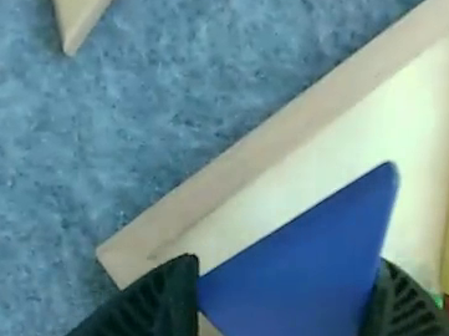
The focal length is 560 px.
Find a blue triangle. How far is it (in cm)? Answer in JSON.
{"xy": [287, 299], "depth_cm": 11.4}
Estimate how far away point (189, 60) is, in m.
0.147
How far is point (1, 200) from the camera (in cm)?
14.4
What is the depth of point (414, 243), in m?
0.148
